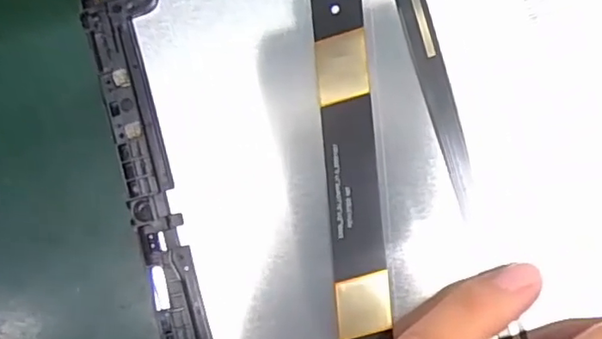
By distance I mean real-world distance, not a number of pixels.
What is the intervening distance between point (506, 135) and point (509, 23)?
0.095 feet

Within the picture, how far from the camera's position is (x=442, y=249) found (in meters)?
0.150

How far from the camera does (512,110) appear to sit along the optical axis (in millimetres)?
155

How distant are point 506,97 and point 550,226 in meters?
0.035

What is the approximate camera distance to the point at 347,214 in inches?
6.03

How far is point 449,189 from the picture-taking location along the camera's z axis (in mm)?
153

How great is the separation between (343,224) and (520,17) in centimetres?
7.1

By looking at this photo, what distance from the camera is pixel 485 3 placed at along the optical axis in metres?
0.155

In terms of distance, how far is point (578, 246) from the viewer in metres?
0.154

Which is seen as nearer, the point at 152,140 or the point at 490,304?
the point at 490,304

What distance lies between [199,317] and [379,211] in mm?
56

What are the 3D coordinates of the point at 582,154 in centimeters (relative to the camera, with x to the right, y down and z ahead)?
(7.3, -0.4, 15.5)

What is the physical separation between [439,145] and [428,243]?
0.025 meters

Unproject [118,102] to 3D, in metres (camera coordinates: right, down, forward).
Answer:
(-0.051, -0.019, 0.159)

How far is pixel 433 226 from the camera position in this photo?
152 millimetres

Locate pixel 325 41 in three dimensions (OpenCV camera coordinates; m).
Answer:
(0.007, -0.035, 0.158)

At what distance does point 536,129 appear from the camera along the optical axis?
15.5 centimetres

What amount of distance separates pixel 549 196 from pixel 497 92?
0.099 feet

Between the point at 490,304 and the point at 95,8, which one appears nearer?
the point at 490,304

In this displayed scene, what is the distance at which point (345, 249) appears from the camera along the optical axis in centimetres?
15.3
